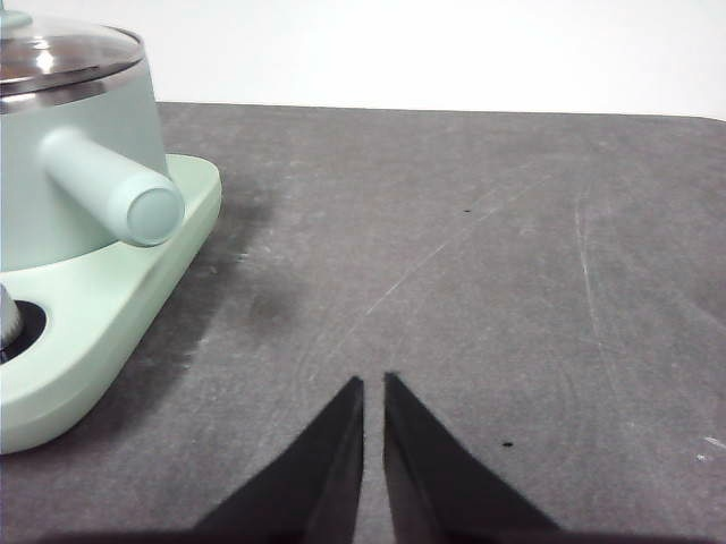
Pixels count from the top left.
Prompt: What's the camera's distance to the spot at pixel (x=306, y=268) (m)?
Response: approx. 0.371 metres

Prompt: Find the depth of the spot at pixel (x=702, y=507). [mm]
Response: approx. 224 millimetres

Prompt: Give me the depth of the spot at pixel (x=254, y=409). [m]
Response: approx. 0.263 metres

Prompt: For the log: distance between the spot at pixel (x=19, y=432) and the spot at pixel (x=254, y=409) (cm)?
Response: approx. 10.0 centimetres

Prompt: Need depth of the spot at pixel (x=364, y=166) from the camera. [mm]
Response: approx. 530 millimetres

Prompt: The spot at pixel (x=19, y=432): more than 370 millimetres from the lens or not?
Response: no

